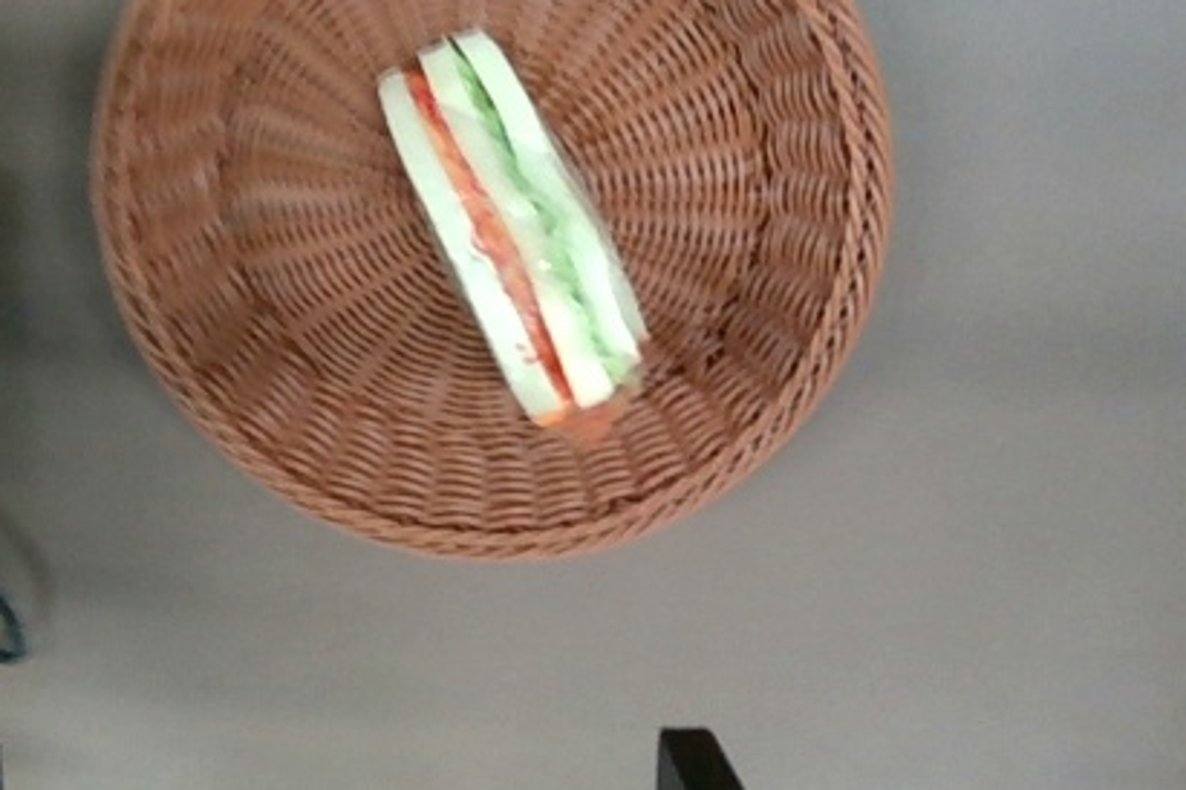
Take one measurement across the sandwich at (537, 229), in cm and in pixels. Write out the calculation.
Physical span ≈ 5.2 cm
Endpoints: (454, 272), (591, 203)
Span in pixels = sqrt((591 - 454)^2 + (272 - 203)^2) = 153 px
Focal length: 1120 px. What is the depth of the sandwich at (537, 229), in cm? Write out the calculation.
Distance from the camera = focal length * physical span / span in pixels = 1120 * 5.2 / 153 = 38.1 cm
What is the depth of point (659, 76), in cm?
42.7
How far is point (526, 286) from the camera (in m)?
0.363
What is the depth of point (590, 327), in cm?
35.9
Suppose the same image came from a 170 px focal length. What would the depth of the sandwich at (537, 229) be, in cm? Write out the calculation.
Distance from the camera = focal length * physical span / span in pixels = 170 * 5.2 / 153 = 5.8 cm
